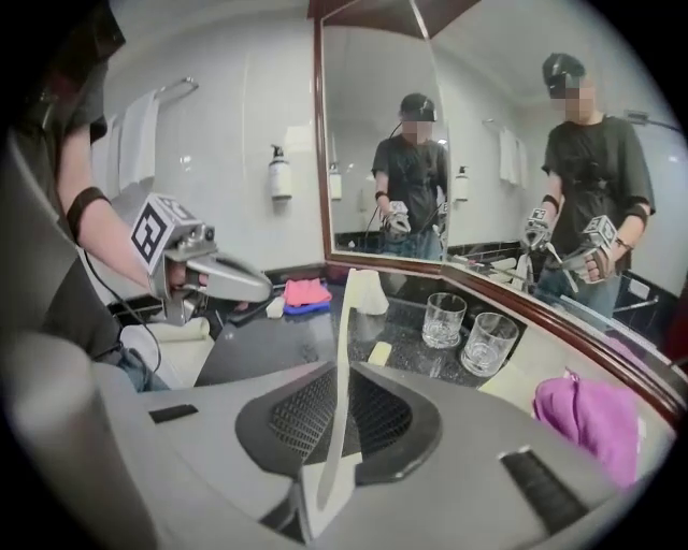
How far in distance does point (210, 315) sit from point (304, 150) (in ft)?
2.333

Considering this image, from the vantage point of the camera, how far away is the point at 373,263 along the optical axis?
0.492 metres

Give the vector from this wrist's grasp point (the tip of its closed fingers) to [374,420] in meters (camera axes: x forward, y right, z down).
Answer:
(-0.033, 0.023, 0.028)

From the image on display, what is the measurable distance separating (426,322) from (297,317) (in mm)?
332

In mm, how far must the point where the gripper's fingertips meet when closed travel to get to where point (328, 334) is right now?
275

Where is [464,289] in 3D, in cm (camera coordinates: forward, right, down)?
(31.6, 26.8, 2.7)

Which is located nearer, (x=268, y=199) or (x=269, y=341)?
(x=269, y=341)

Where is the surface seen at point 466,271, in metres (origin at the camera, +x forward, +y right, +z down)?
(0.315, 0.270, -0.014)

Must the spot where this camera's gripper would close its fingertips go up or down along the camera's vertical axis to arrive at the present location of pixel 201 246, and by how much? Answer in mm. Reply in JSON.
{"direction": "up", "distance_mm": 94}

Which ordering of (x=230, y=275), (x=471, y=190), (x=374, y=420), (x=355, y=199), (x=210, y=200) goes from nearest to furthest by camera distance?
(x=374, y=420)
(x=230, y=275)
(x=210, y=200)
(x=471, y=190)
(x=355, y=199)

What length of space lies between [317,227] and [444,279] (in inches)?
16.94

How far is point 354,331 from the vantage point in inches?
14.76

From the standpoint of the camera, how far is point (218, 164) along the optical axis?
15.12 inches

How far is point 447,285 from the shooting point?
371mm

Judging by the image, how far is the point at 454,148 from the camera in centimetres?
56.7

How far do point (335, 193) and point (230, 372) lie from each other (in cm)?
66.7

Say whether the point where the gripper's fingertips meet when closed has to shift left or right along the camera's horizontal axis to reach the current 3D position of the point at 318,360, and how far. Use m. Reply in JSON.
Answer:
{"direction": "left", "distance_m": 0.047}

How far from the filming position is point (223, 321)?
555 millimetres

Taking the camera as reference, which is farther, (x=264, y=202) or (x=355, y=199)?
(x=355, y=199)

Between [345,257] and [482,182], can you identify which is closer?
[345,257]

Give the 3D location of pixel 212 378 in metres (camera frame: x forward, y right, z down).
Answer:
(0.234, -0.265, 0.201)

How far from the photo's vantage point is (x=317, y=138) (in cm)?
43.1

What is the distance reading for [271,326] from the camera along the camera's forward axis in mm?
403

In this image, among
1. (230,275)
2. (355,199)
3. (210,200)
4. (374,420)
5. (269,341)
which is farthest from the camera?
(355,199)

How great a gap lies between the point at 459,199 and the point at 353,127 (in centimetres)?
142.4

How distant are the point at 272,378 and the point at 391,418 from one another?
2.49 inches

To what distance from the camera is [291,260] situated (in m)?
0.566
